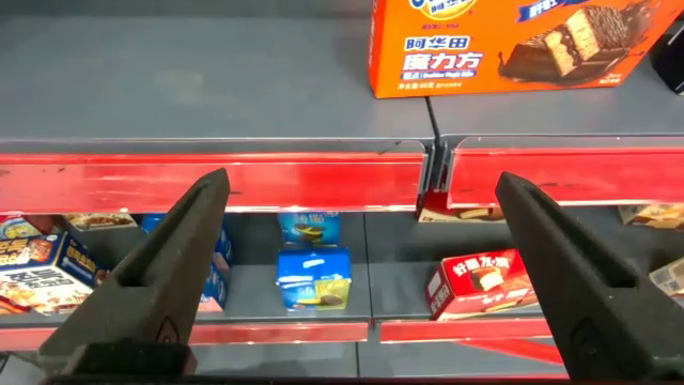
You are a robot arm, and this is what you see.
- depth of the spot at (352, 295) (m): 0.591
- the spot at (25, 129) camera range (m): 0.217
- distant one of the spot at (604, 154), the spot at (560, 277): spot at (604, 154)
